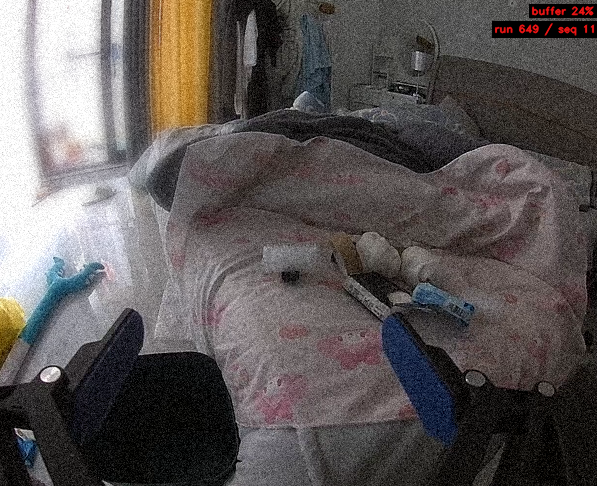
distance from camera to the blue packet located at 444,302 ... 27.8 cm
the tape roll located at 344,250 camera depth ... 35.3 cm
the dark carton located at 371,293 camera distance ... 30.9 cm
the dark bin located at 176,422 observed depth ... 50.6 cm
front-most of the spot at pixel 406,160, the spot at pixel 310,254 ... The spot at pixel 310,254
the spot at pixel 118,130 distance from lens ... 186.4 cm
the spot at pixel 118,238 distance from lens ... 118.9 cm
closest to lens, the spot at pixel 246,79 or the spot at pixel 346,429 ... The spot at pixel 346,429
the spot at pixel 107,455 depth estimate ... 30.9 cm
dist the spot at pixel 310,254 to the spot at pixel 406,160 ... 35.6 cm
